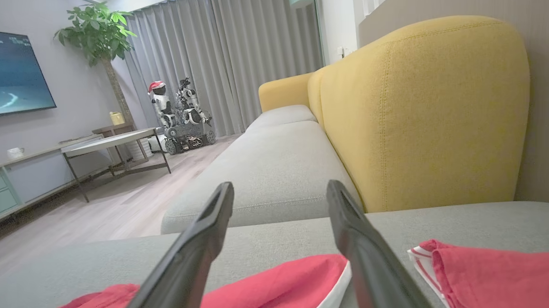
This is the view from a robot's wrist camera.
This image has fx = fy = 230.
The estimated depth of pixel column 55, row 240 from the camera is 140.3 centimeters.
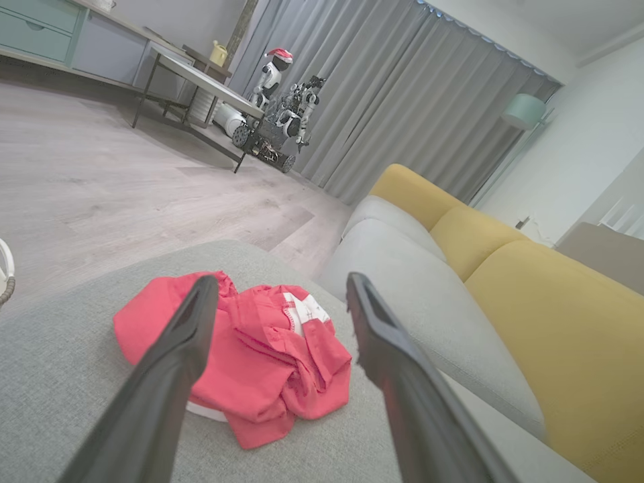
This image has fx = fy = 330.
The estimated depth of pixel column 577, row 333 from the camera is 91.4 centimeters.
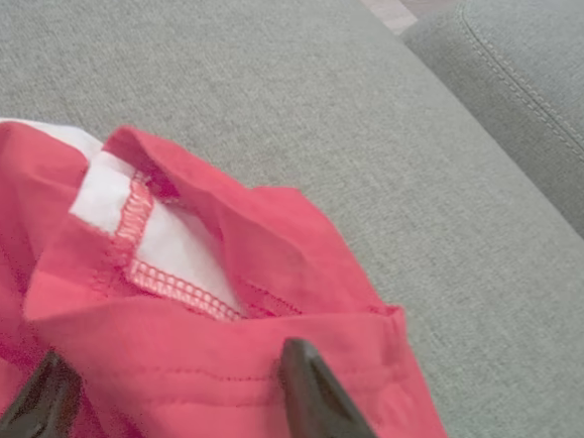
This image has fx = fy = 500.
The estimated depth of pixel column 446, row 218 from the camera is 23.3 centimeters.
